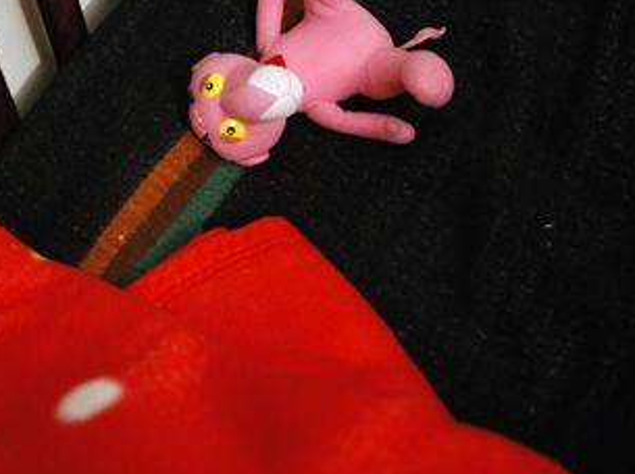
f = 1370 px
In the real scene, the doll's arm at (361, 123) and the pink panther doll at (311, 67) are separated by six centimetres, point to point.
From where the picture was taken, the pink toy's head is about one hundred seven centimetres away.
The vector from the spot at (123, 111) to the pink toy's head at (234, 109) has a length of eleven centimetres.
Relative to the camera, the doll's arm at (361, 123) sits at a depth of one hundred twelve centimetres.
